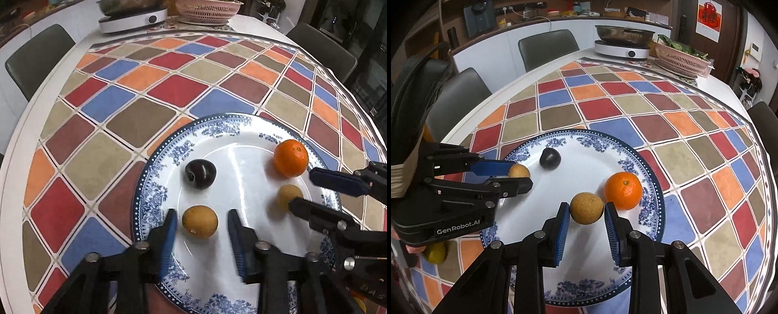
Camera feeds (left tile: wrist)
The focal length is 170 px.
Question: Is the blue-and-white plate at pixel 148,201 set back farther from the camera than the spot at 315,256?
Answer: Yes.

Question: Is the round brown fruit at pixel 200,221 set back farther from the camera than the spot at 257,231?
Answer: No.

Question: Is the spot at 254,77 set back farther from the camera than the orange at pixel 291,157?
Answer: Yes.

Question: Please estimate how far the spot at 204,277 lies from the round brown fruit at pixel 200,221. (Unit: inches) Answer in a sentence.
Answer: The Euclidean distance from the spot at 204,277 to the round brown fruit at pixel 200,221 measures 2.1 inches.

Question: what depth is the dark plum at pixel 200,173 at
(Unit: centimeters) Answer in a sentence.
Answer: Relative to the camera, the dark plum at pixel 200,173 sits at a depth of 14.1 centimeters.

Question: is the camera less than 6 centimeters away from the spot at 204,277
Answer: No.

